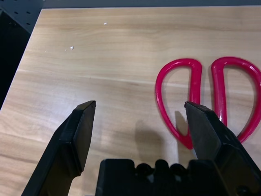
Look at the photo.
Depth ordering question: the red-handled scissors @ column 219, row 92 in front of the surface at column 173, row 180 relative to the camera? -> Nope
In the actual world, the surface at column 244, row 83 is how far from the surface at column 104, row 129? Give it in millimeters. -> That's roughly 137 millimeters.
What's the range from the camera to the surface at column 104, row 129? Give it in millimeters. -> About 159 millimeters.
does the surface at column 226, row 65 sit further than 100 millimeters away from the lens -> Yep
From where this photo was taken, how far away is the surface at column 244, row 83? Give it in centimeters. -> Looks like 14.3 centimeters.
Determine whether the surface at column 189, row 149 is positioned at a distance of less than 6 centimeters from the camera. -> Nope
